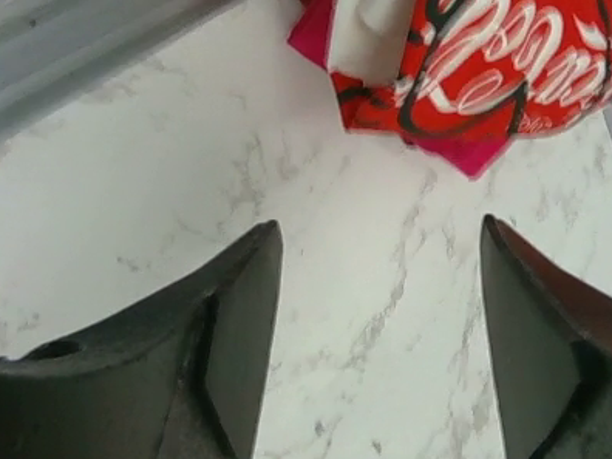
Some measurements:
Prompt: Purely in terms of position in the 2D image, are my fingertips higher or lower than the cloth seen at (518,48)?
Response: lower

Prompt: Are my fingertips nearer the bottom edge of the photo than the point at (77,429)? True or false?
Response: false

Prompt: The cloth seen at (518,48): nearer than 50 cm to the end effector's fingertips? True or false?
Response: true

